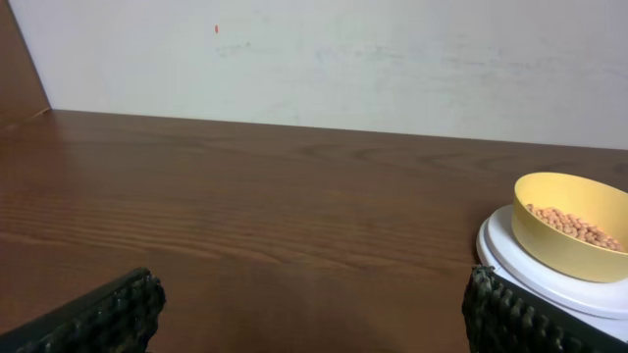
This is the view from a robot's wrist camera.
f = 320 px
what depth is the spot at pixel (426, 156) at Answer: 52.9 cm
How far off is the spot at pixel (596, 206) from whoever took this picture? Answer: 31.5 cm
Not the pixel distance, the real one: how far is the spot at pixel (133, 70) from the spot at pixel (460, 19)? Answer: 56.3 cm
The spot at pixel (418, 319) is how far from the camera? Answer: 26.9 cm
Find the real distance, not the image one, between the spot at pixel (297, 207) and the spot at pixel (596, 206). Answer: 31.2 cm
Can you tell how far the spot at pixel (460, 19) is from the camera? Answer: 50.4 cm
